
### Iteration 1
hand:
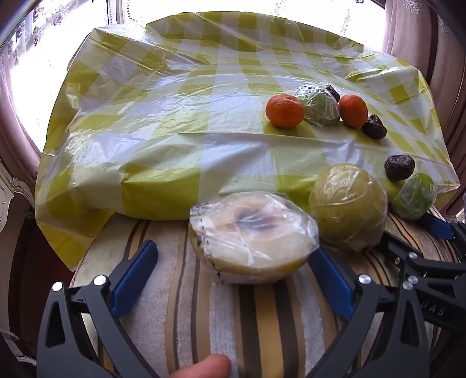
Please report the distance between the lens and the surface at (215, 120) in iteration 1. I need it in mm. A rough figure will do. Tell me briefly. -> About 189 mm.
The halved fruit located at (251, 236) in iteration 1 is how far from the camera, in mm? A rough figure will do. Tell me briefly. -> Around 78 mm.

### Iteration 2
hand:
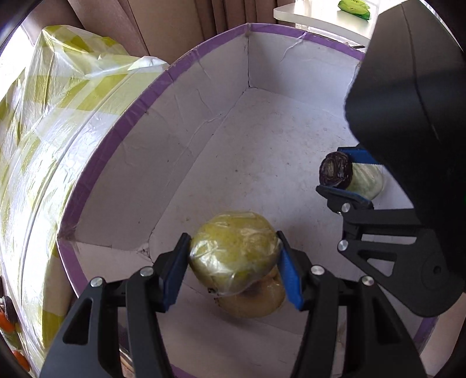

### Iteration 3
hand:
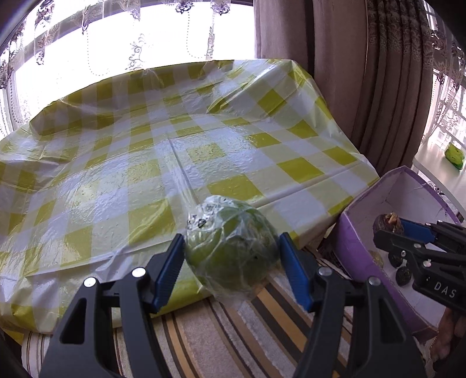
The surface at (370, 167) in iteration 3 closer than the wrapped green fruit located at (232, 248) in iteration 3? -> No
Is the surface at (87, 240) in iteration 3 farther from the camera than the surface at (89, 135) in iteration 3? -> No
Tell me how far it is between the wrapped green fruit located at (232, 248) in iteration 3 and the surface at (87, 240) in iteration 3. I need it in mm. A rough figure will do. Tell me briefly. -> Somewhere around 198 mm.
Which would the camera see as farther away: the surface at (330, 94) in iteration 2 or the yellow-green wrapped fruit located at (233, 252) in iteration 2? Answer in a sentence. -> It would be the surface at (330, 94) in iteration 2.
